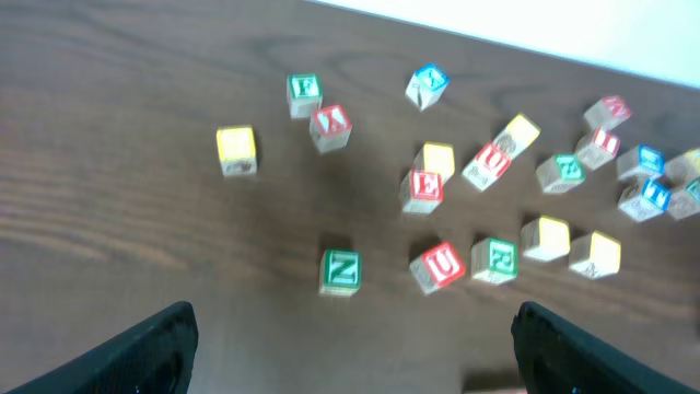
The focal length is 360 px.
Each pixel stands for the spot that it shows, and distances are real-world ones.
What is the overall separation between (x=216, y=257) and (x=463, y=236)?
0.740 ft

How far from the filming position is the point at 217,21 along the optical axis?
0.40m

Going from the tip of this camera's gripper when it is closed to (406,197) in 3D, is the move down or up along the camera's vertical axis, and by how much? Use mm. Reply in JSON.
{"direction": "up", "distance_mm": 34}

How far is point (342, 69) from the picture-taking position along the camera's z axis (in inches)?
15.91

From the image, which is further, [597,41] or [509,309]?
[597,41]

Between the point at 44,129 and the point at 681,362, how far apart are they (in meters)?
0.62

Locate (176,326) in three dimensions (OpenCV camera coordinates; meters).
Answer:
(-0.044, 0.032, 0.087)

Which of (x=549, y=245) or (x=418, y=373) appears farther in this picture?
(x=549, y=245)

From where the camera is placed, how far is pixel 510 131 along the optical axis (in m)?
0.37

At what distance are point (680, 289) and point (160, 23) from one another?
62.2 centimetres

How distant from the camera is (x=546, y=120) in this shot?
0.43 meters

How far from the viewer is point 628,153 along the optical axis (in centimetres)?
41.2

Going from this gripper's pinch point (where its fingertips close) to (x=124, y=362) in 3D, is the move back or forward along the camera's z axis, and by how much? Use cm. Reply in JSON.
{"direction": "back", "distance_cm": 2.6}

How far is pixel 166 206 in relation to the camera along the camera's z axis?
0.30 meters

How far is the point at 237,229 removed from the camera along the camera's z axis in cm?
30.5

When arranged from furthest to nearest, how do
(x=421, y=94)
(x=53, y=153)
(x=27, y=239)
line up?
(x=421, y=94) > (x=53, y=153) > (x=27, y=239)

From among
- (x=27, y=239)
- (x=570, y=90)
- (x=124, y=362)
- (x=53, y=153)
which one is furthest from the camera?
(x=570, y=90)

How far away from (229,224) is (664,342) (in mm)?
423

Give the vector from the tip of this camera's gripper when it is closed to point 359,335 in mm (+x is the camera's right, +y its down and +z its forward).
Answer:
(6, 78, 193)

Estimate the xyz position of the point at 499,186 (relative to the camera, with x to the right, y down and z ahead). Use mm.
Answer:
(155, -12, 377)

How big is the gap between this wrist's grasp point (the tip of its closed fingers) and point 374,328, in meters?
0.21

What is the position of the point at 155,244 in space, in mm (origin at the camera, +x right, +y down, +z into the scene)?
(-160, 38, 286)

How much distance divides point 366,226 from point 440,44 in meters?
0.28

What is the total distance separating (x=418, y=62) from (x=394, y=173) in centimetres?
16.2

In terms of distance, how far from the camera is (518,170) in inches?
15.42

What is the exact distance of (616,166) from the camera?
423mm

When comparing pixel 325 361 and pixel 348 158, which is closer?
pixel 325 361
